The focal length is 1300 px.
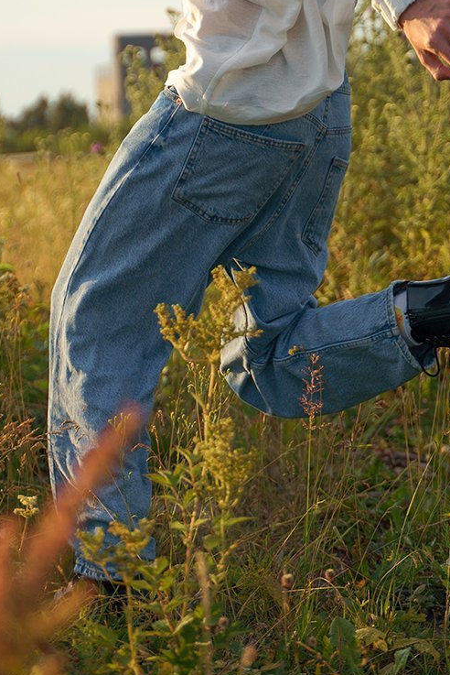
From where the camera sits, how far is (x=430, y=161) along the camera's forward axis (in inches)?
181

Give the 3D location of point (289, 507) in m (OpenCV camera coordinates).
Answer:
(0.14, 0.38, 2.95)

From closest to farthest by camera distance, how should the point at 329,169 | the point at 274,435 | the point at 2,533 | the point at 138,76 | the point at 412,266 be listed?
1. the point at 2,533
2. the point at 329,169
3. the point at 274,435
4. the point at 412,266
5. the point at 138,76

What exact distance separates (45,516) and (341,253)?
2.19 meters

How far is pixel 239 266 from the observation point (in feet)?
8.70

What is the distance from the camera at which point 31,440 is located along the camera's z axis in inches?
126

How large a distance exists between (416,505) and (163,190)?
989mm

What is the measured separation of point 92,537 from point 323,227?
116 cm

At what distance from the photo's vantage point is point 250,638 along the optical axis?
243cm

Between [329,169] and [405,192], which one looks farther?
[405,192]

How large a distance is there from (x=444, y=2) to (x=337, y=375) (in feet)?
2.95

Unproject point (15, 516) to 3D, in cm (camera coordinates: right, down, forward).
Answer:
(-44, 37, 282)

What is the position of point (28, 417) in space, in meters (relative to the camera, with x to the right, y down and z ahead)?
(-0.49, 0.20, 3.32)

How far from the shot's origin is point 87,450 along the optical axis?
249 centimetres

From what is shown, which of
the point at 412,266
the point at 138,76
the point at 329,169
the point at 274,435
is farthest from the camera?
the point at 138,76

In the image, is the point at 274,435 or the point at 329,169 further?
the point at 274,435

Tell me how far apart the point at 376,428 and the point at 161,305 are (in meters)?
1.63

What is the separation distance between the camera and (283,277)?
273 cm

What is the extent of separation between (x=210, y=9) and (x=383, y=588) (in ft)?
3.91

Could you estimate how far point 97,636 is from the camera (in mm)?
2029

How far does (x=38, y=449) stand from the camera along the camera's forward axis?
334 centimetres

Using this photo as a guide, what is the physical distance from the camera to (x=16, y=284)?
371 centimetres

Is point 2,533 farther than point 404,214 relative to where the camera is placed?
No
